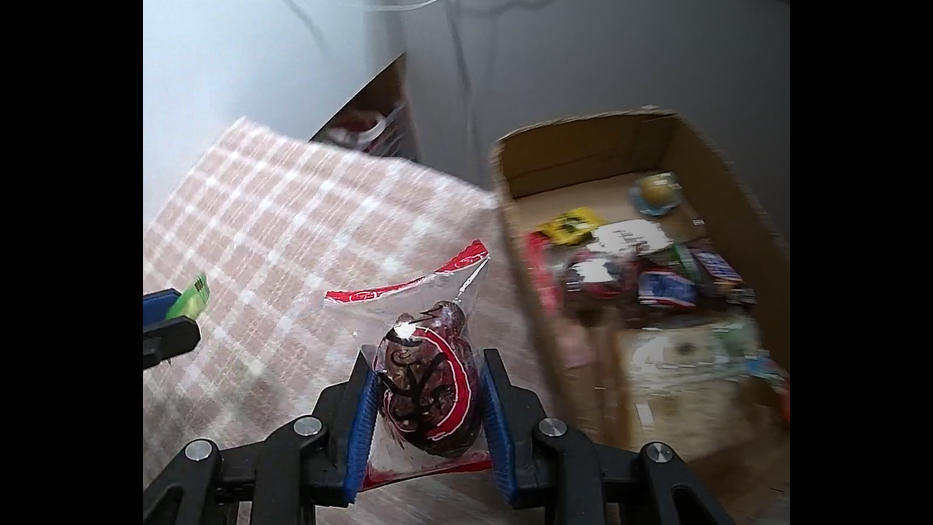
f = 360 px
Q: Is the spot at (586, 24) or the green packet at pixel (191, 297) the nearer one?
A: The green packet at pixel (191, 297)
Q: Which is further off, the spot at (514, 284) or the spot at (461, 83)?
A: The spot at (461, 83)
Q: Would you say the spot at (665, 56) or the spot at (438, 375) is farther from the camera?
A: The spot at (665, 56)
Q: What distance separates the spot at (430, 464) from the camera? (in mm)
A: 99 millimeters
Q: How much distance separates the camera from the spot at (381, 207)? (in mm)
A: 272 millimeters
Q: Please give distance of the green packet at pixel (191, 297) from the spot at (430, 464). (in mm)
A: 134 millimeters
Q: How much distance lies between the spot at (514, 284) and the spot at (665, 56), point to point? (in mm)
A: 460 millimeters
